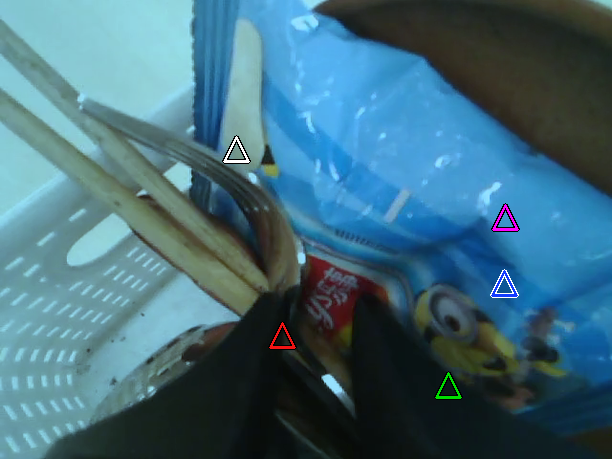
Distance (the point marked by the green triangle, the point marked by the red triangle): 0.048 meters
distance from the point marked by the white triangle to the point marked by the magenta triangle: 0.057 meters
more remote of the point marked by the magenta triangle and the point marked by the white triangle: the point marked by the white triangle
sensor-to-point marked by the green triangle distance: 0.076 meters
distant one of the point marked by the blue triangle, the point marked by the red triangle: the point marked by the red triangle
